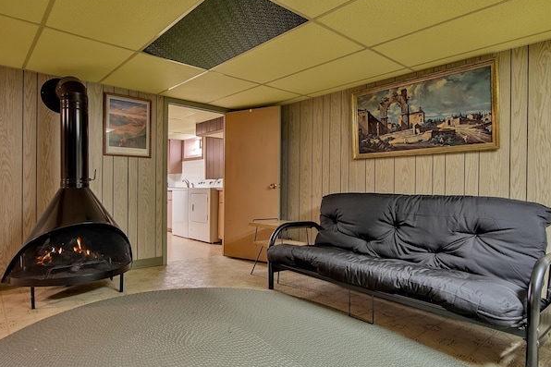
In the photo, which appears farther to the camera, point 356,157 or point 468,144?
point 356,157

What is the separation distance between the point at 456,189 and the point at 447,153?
0.31 meters

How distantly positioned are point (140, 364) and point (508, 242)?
2.26m

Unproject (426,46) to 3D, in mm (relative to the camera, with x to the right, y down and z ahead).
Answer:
(1146, -1036, 2443)

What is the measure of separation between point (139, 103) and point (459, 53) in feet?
10.7

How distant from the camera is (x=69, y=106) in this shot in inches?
111

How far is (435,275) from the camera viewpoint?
6.25 feet

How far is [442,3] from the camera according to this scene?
1865 mm

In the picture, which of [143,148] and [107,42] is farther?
[143,148]

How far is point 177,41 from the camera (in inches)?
94.5

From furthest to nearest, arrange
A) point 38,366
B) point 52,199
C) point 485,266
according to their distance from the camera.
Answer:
1. point 52,199
2. point 485,266
3. point 38,366

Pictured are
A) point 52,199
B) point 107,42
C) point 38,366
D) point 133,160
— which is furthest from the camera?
point 133,160

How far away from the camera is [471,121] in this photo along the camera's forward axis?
2603 millimetres

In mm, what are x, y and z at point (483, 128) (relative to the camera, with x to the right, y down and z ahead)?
(1650, -432, 2549)

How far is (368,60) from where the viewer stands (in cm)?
273

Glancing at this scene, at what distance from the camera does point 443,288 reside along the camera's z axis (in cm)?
177

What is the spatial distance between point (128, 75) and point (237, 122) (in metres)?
1.59

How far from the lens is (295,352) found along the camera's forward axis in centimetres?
180

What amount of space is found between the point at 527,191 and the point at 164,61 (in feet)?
10.0

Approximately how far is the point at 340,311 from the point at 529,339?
4.01 ft

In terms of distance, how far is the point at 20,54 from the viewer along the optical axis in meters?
2.63

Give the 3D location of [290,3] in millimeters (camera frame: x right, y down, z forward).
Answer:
(90, -1062, 1907)
